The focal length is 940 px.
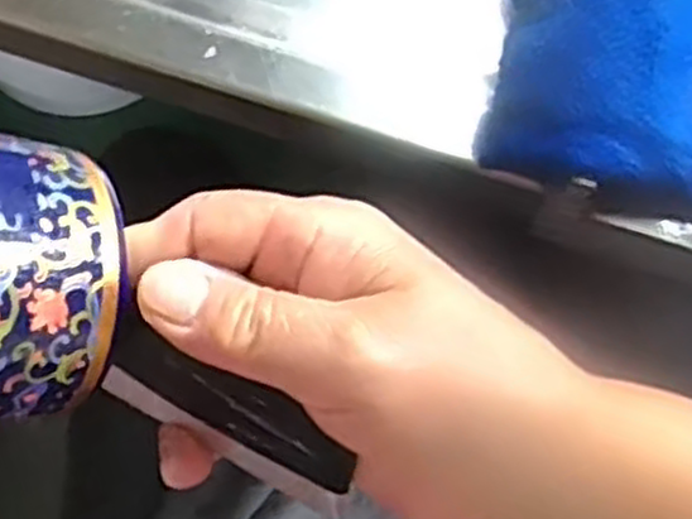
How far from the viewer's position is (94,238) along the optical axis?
0.235m

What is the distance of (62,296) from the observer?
227 millimetres

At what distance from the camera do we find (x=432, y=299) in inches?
9.03

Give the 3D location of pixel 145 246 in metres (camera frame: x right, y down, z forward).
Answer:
(-0.053, -0.003, 0.246)

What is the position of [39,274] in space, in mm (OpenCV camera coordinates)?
(-75, 4, 223)

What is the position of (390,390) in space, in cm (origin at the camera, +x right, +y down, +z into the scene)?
(1.0, 3.0, 22.0)

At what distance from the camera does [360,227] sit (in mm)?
241

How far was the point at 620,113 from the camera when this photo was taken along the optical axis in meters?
0.328

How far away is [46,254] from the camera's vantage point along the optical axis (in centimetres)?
22.4

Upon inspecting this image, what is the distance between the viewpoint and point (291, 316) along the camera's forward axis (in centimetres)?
22.6

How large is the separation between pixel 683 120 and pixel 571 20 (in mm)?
51

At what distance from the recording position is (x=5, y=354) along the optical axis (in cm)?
22.0

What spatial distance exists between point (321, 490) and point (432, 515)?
0.034 m

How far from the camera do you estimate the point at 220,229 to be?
24.4cm
